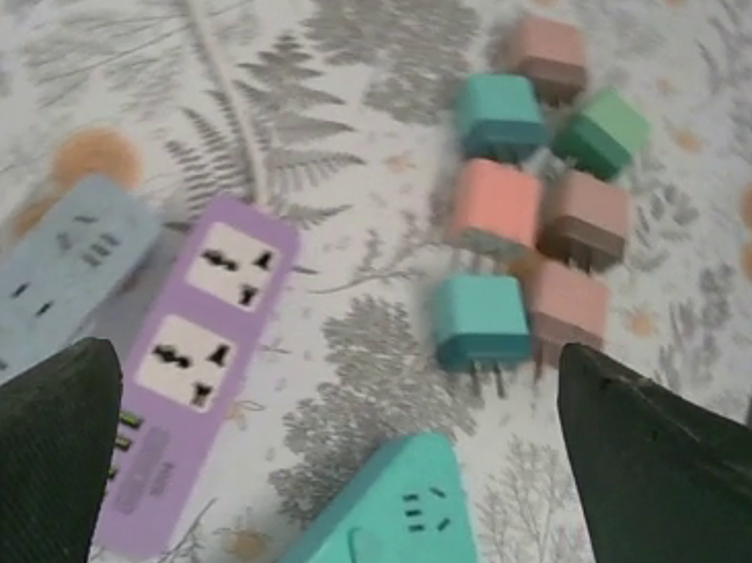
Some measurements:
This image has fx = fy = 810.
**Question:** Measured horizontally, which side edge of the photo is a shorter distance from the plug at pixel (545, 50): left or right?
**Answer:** right

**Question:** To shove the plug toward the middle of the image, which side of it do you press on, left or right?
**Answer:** right

